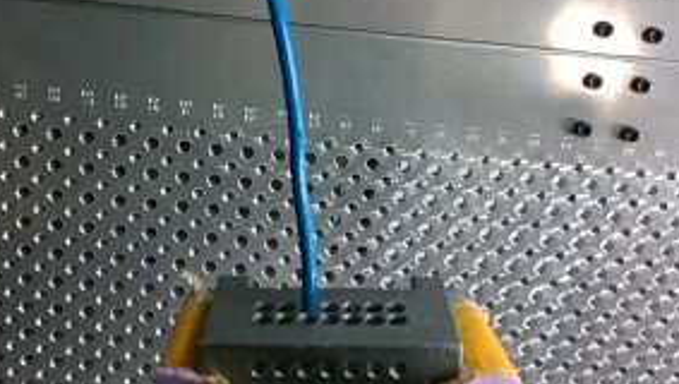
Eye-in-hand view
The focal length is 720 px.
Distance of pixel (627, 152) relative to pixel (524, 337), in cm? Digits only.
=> 14
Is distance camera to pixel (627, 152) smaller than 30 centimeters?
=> no
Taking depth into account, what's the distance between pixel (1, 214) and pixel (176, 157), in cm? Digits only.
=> 12
